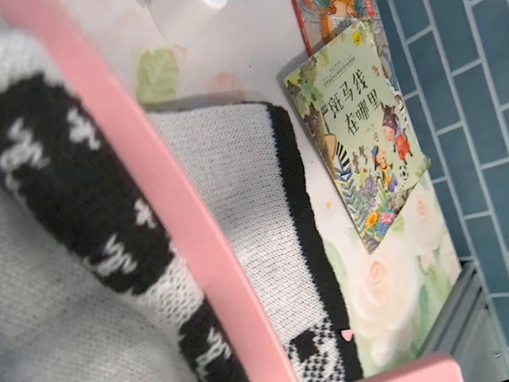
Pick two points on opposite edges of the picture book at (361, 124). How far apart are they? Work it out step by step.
Physical size ≈ 18.6 cm
Edge pixels: (323, 47), (402, 206)
Apparent size = √((402 - 323)² + (206 - 47)²) = 178 px
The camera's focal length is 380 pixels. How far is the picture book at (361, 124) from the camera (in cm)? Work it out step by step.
Depth = focal length × physical size / apparent size = 380 × 18.6 / 178 = 39.7 cm
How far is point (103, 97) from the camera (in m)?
0.11
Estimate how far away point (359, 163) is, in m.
0.40
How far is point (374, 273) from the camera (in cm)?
39.8
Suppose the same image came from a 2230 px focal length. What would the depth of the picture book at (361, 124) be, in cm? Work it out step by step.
Depth = focal length × physical size / apparent size = 2230 × 18.6 / 178 = 233.0 cm
